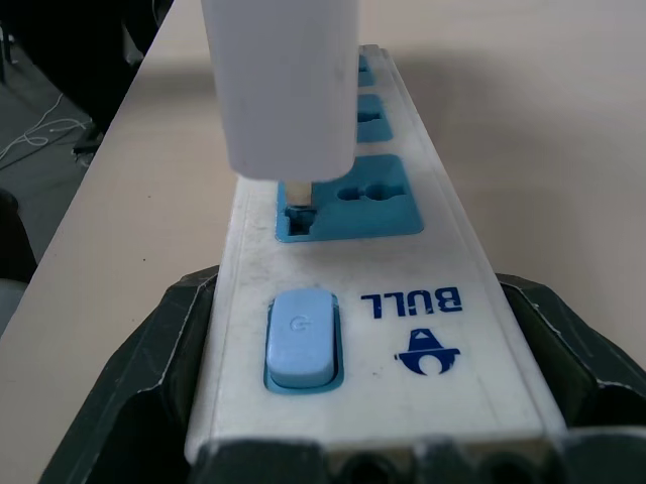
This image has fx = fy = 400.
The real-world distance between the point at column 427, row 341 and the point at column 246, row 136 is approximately 4 centimeters.
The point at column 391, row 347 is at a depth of 6 centimeters.
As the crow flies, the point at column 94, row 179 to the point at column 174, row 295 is 14 centimeters.
